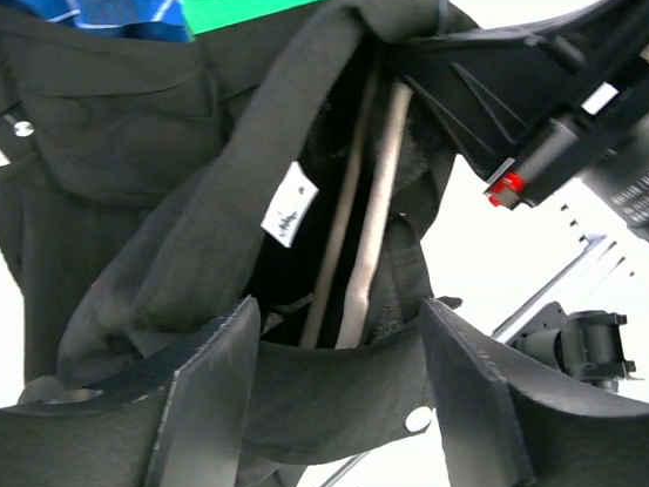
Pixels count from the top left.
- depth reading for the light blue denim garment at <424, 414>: Not visible.
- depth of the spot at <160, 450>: 71 mm.
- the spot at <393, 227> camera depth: 224 mm.
